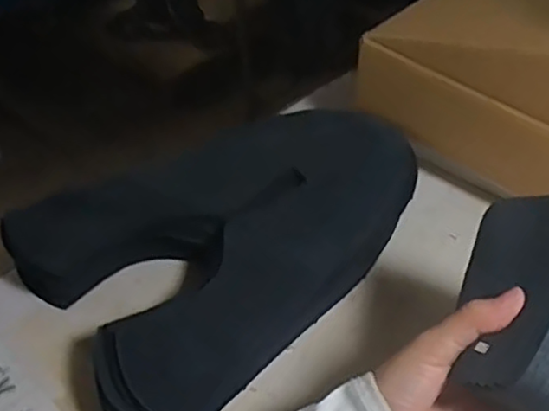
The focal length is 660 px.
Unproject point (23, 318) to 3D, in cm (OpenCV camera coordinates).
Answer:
(-18.6, 8.4, 50.5)

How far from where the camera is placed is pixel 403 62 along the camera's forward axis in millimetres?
528

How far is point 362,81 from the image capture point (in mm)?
563

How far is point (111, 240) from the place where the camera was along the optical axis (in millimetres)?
487

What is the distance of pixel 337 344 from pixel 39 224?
0.239m

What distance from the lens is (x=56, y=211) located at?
50.6cm

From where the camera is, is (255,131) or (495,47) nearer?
(495,47)

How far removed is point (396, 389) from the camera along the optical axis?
0.338 m

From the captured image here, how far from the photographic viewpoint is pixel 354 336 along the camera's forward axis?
0.484 meters

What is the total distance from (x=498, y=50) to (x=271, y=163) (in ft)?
0.629

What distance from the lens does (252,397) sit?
0.445 m

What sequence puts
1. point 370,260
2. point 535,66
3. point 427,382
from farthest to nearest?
point 370,260
point 535,66
point 427,382

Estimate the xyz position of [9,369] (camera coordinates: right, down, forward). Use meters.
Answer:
(-0.183, 0.114, 0.471)

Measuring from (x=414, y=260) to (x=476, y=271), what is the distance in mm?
168

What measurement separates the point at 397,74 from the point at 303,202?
142mm

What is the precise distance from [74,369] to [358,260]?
0.703 feet

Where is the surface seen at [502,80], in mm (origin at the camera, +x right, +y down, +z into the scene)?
(171, -94, 482)

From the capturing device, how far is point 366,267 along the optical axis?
0.507m

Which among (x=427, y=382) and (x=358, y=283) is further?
(x=358, y=283)

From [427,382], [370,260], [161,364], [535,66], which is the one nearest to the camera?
[427,382]

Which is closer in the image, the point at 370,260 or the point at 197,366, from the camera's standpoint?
the point at 197,366

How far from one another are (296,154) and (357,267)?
0.108m

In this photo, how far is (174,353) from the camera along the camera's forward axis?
1.304 feet
